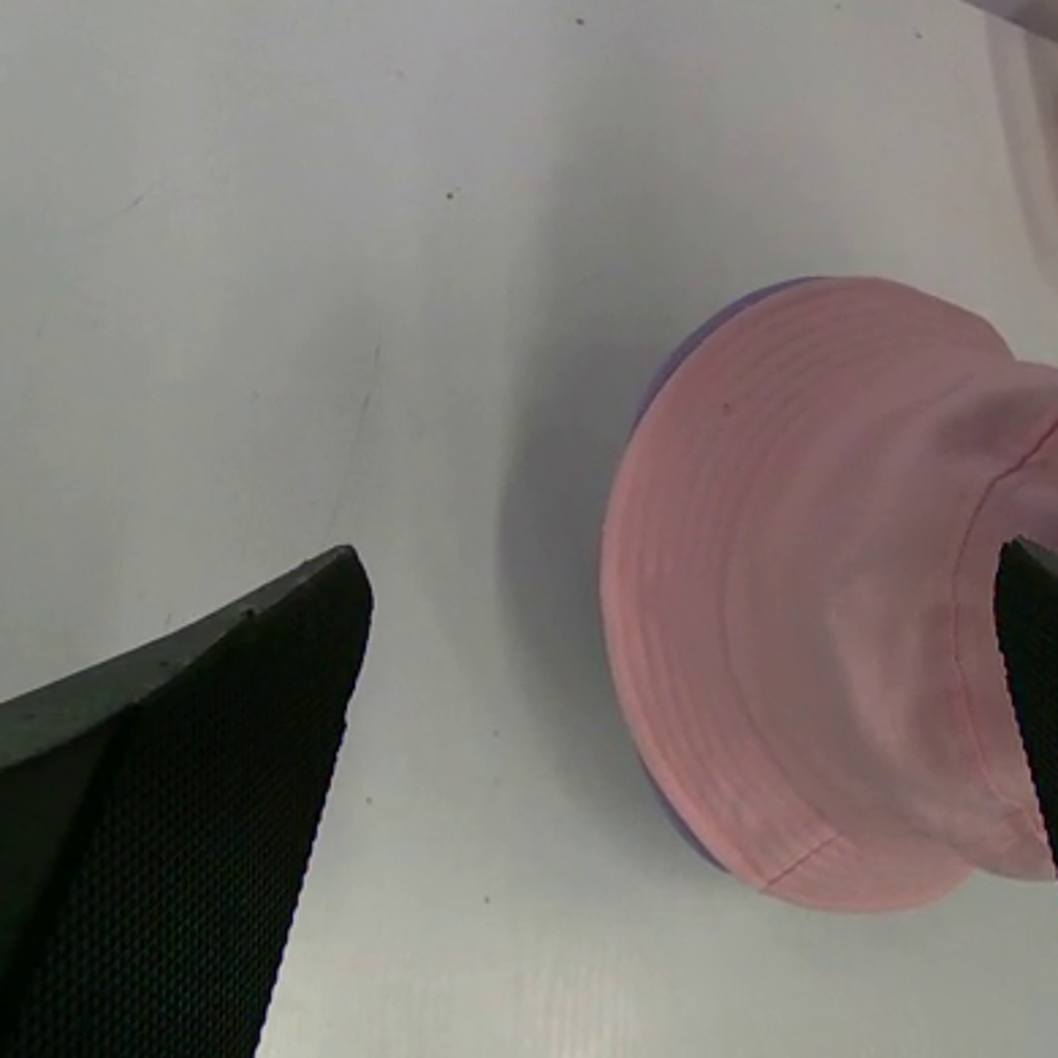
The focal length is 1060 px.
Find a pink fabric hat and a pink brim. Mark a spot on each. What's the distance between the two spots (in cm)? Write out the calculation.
Pink fabric hat: pixel (828, 476), depth: about 32.0 cm
Pink brim: pixel (769, 386), depth: about 36.3 cm
Offset in the image plane: about 3.3 cm
Depth offset = 36.3 - 32.0 = 4.3 cm
Total distance = sqrt(offset in the image plane^2 + depth offset^2) = sqrt(3.3^2 + 4.3^2) = 5.4 cm
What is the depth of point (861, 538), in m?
0.30
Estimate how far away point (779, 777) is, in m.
0.34
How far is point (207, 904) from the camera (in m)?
0.10
